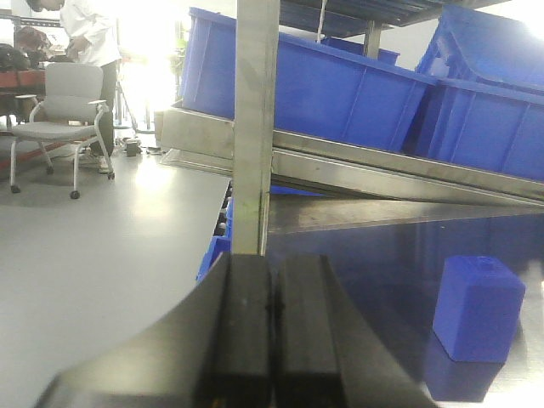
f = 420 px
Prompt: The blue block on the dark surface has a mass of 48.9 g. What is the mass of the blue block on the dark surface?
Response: 48.9 g.

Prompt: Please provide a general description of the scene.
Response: The view looks across a dark, reflective work surface with a blue block on it, and dark gripper parts appear at the bottom edge. A pale vertical post stands near the middle, with large blue bins on a metal rack behind it. To the left, a pale floor leads to a chair on wheels and a person in light clothing in the background.

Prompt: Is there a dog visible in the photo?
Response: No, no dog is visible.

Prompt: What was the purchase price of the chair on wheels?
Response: The photo cannot show that.

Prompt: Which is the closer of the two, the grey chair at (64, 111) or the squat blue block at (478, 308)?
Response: the squat blue block

